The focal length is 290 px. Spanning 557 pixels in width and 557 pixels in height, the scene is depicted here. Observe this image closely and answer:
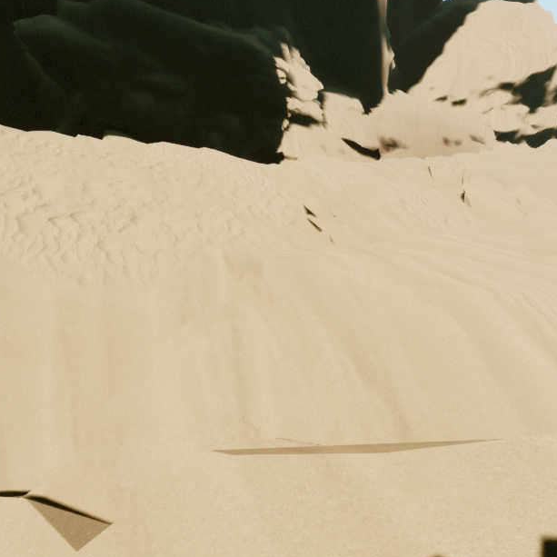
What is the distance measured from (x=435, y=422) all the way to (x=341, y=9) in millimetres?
32958

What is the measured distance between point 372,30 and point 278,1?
999 cm

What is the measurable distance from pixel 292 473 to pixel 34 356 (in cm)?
523

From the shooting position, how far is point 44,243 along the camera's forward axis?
5.81 m

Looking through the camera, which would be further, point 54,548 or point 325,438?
point 325,438

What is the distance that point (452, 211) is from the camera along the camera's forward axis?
10.1 m

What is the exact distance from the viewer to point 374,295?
172 inches

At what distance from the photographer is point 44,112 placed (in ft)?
57.2

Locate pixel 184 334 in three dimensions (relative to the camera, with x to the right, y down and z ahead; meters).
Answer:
(-1.29, 0.78, 4.03)

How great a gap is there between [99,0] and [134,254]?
1729 centimetres

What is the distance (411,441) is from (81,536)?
11.4ft

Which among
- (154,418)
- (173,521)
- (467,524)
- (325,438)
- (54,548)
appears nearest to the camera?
(467,524)

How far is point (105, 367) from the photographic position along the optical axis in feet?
17.7

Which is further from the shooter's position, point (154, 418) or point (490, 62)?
point (490, 62)

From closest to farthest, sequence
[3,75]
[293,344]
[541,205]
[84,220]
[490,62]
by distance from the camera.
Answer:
1. [293,344]
2. [84,220]
3. [541,205]
4. [3,75]
5. [490,62]

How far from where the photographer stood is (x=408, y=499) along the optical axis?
5.48ft

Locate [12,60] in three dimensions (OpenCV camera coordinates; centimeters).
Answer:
(-1443, -1183, 1597)

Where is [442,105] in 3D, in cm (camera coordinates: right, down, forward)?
(1861, -1950, 3254)

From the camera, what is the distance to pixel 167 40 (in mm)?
16638

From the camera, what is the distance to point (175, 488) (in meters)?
2.33

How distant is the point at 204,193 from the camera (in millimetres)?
9956

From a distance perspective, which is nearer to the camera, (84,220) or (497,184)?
(84,220)

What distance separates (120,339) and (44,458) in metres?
2.08
